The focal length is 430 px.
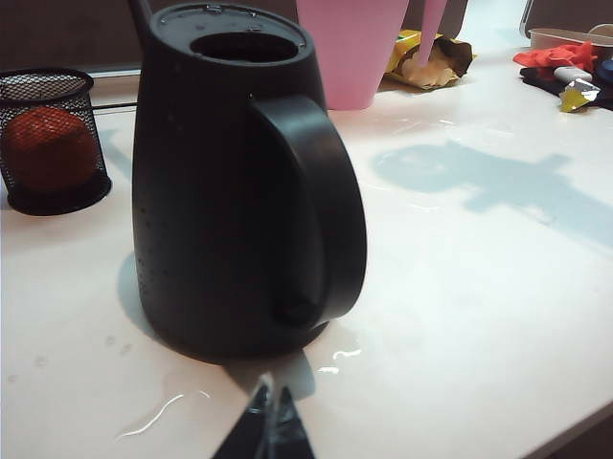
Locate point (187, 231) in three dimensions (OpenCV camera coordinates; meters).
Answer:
(-0.062, 0.001, 0.212)

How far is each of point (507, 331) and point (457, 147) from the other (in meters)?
0.30

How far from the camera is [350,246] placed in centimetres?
17.7

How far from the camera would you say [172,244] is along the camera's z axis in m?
0.22

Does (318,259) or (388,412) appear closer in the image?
(318,259)

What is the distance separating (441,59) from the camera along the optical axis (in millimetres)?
752

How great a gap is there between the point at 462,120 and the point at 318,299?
20.08 inches

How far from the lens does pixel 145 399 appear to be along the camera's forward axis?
236 mm

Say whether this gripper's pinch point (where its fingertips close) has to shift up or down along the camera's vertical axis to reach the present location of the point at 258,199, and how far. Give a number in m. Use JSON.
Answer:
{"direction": "up", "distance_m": 0.052}

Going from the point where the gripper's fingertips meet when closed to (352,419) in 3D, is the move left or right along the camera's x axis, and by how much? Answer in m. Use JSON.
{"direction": "right", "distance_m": 0.030}

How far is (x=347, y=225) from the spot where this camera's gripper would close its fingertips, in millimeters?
92

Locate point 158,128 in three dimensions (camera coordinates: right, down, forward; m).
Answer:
(-0.072, -0.047, 0.201)

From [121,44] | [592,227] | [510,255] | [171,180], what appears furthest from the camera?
[121,44]

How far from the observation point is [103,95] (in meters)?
0.61

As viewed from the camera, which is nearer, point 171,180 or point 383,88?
point 171,180

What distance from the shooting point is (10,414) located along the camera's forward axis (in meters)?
0.22

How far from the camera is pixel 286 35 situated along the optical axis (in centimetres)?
22.3

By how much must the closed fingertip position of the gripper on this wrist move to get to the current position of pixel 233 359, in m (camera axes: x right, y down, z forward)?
(-0.038, 0.037, 0.157)

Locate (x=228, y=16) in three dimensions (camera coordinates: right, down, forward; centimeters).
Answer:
(-4.6, -11.4, 23.2)

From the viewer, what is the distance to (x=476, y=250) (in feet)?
1.20

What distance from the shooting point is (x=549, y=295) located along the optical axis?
1.068ft

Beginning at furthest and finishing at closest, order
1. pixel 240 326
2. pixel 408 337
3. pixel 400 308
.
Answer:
pixel 400 308 > pixel 408 337 > pixel 240 326

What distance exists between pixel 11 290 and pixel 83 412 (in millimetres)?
122

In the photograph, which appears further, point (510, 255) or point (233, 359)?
point (510, 255)

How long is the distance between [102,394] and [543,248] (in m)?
0.35

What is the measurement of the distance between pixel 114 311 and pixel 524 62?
912 mm

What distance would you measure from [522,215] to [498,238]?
0.06 m
